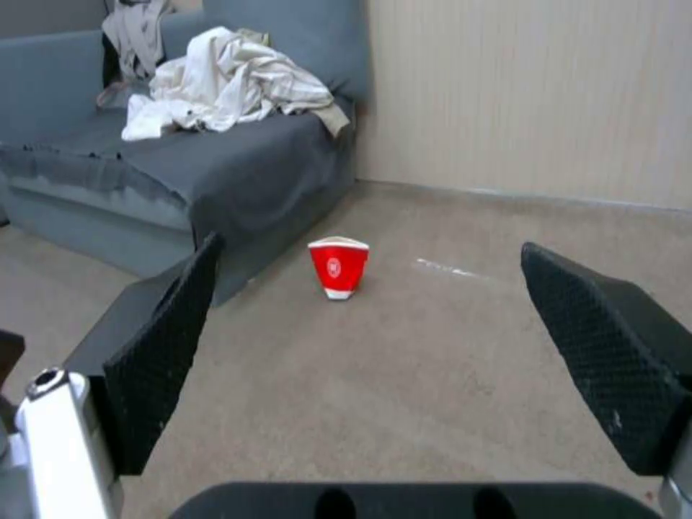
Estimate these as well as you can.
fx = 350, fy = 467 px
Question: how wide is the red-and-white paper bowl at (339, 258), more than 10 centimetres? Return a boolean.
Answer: True

